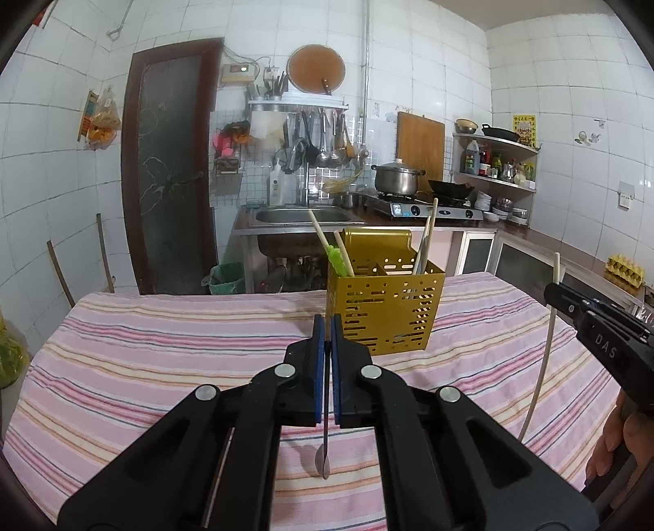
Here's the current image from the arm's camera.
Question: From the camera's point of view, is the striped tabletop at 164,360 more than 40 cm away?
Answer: no

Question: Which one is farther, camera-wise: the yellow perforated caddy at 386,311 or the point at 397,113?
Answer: the point at 397,113

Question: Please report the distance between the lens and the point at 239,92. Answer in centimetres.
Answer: 119.3 cm

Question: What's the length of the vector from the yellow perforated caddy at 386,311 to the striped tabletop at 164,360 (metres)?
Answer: 0.320 m

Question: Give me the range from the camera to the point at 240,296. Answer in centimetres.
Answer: 46.8 cm

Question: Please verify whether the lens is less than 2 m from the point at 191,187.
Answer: yes

